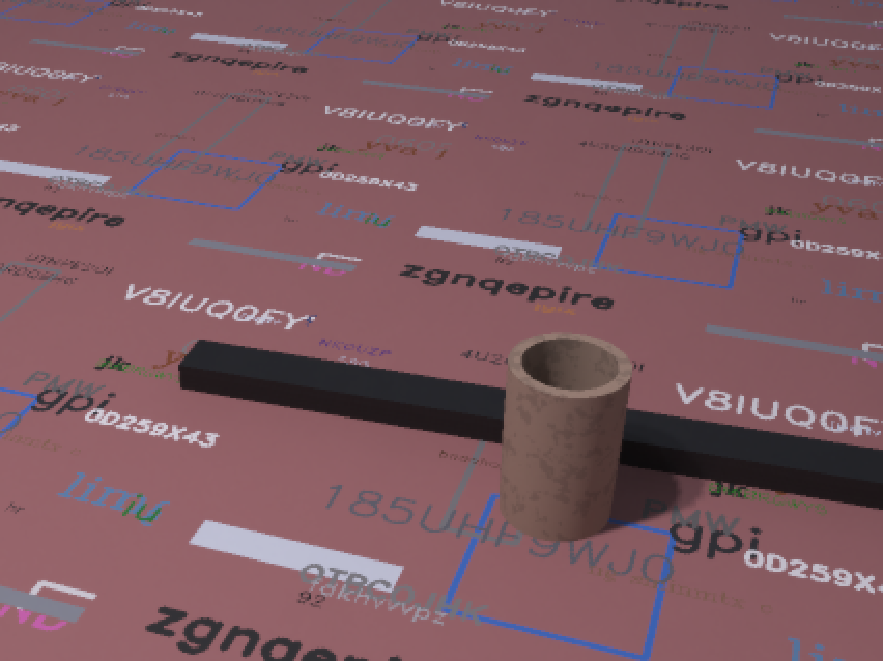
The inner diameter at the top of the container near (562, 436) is 2.8 cm.
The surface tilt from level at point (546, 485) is 89°.
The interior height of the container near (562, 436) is 4.6 cm.
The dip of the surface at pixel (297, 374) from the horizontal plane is 1°.
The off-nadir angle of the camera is 60°.
